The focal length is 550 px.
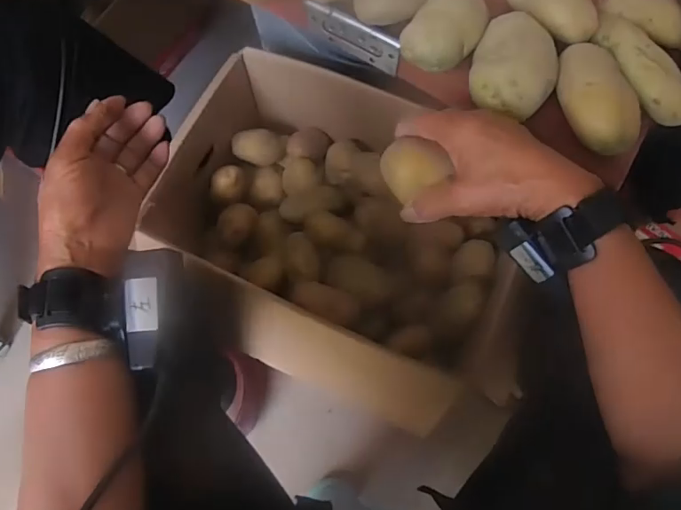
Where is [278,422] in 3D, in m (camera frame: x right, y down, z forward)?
(-0.090, 0.242, 0.763)

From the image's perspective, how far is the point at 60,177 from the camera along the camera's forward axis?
29.9cm

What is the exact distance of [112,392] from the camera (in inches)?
10.99

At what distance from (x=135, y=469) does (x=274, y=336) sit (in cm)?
32.5

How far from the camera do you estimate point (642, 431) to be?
272 millimetres

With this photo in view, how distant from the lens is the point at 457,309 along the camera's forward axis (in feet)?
2.00

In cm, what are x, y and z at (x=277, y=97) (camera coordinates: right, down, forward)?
(-8.3, -21.4, 71.6)

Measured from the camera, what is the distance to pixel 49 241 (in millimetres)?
294

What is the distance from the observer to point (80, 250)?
0.985ft

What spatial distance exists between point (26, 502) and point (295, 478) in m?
0.56

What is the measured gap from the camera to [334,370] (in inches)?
25.00

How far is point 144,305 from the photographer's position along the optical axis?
29.6 centimetres

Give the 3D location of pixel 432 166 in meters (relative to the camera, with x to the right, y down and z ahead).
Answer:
(0.061, -0.060, 0.358)

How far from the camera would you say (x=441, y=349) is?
0.65m
